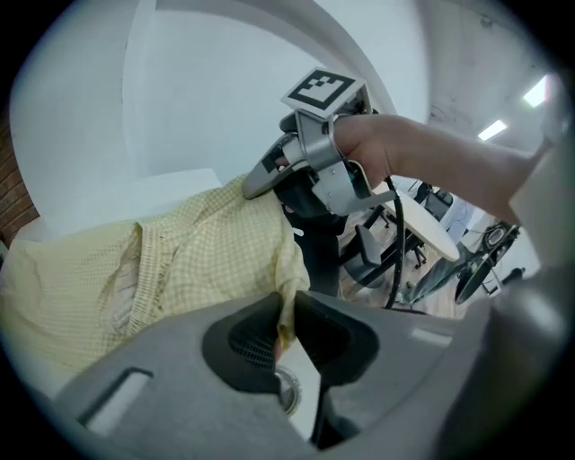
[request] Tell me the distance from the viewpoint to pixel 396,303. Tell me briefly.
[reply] Along the camera's viewing axis, pixel 396,303 is 104.9 cm out.
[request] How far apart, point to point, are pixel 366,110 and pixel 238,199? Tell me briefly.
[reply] The straight-line distance between pixel 366,110 and pixel 238,199 is 18.8 cm.
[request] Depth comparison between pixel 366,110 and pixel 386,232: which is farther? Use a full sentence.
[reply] In terms of distance to the camera, between pixel 366,110 and pixel 386,232 the larger belongs to pixel 386,232.
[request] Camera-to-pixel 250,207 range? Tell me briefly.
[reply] The z-distance from the camera to pixel 250,207 is 16.8 cm.
